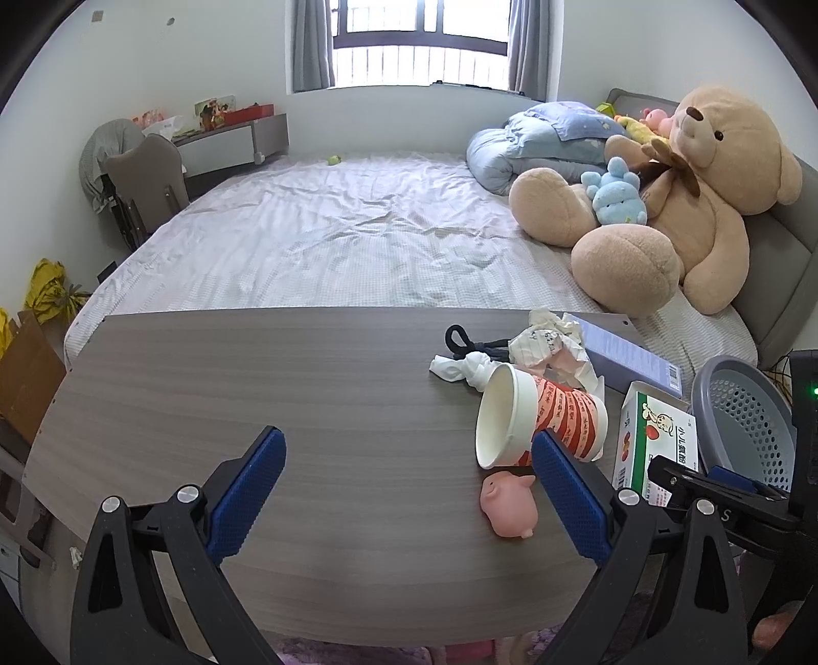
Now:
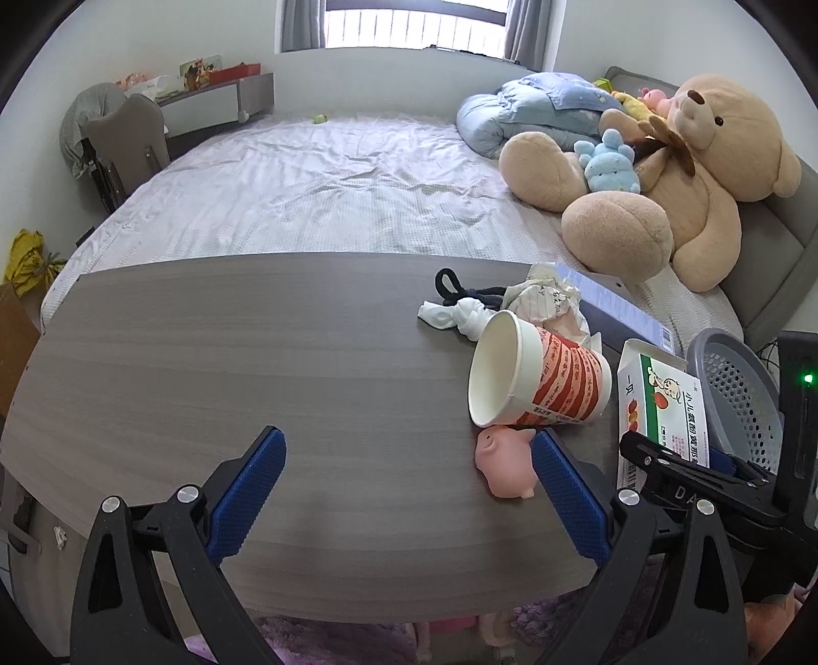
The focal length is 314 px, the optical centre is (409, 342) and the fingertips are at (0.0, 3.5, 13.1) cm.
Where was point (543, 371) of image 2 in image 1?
[539, 413]
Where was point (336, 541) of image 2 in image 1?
[352, 575]
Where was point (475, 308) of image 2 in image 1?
[482, 361]
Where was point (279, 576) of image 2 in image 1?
[300, 605]
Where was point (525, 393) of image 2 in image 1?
[523, 432]
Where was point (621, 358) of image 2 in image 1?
[625, 398]
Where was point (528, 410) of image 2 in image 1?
[528, 449]
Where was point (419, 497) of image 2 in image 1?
[429, 538]
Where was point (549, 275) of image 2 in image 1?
[547, 319]
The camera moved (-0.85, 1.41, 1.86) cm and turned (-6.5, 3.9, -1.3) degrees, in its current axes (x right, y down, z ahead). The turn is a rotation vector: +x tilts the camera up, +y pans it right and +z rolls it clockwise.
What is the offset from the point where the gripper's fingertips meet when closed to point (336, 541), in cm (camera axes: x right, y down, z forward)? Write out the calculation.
Match in image 1: (352, 575)
Lens distortion: too large to triangulate
Depth ≈ 14.7 cm
Right of the camera ≈ -4.1 cm
Down from the camera ≈ 11.2 cm
From the fingertips = (right, down, depth) - fingertips = (-4.1, 11.2, 14.7) - (0.0, 3.5, 13.1) = (-4.1, 7.7, 1.6) cm
Between the fingers? no
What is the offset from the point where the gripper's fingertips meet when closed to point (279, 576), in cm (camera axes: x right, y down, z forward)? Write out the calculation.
Match in image 1: (300, 605)
Lens distortion: too large to triangulate
Depth ≈ 12.8 cm
Right of the camera ≈ -7.2 cm
Down from the camera ≈ 13.1 cm
From the fingertips = (right, down, depth) - fingertips = (-7.2, 13.1, 12.8) - (0.0, 3.5, 13.1) = (-7.2, 9.6, -0.3) cm
Between the fingers? no
